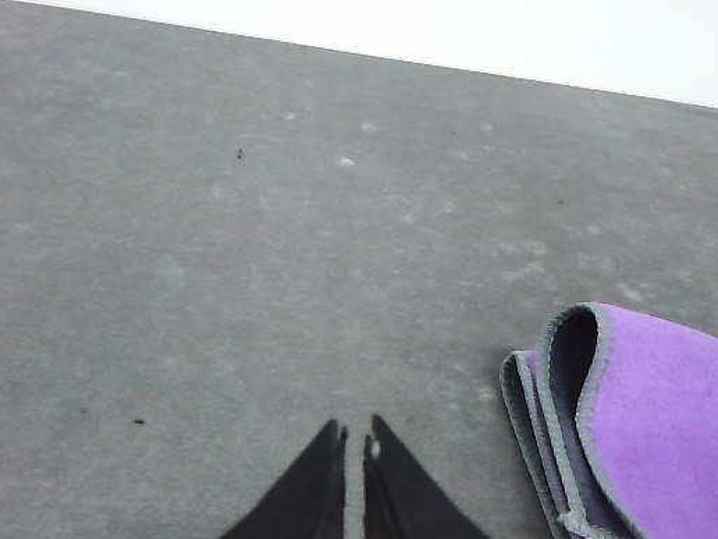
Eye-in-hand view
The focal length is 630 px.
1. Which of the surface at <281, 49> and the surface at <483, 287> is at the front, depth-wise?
The surface at <483, 287> is nearer.
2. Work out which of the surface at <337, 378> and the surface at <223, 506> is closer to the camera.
The surface at <223, 506> is closer.
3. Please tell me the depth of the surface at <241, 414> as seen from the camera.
It's roughly 10.3 in from the lens.
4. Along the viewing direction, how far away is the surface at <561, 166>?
21.2 in from the camera.
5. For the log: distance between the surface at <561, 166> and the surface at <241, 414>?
I get 15.1 in.
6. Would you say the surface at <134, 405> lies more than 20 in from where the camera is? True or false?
False.
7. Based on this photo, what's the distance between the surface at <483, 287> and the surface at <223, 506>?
Best guess: 8.0 in.
